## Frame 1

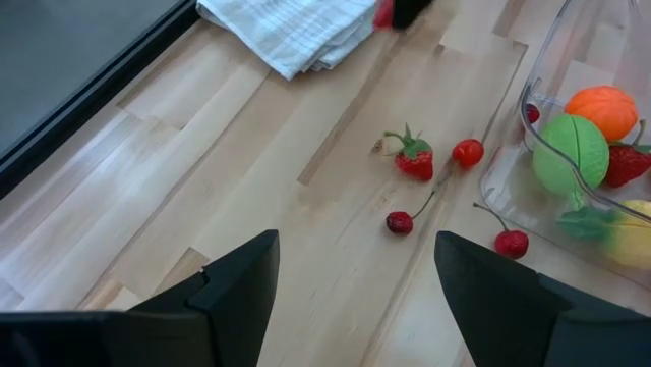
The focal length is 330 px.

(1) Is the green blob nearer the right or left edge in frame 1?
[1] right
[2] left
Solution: 1
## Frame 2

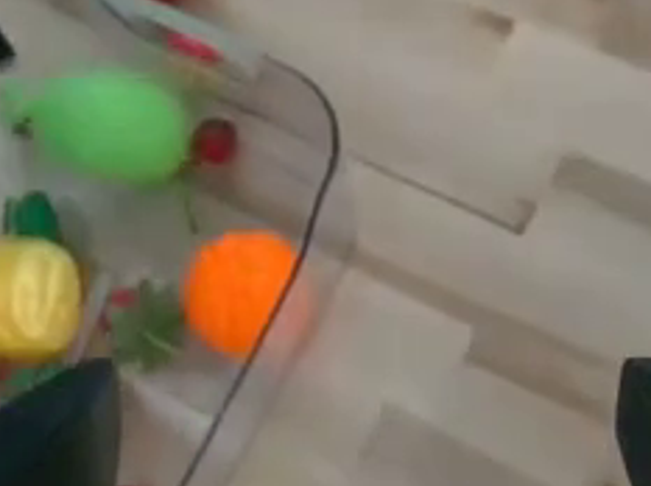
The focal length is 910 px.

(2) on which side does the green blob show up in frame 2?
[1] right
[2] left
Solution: 2
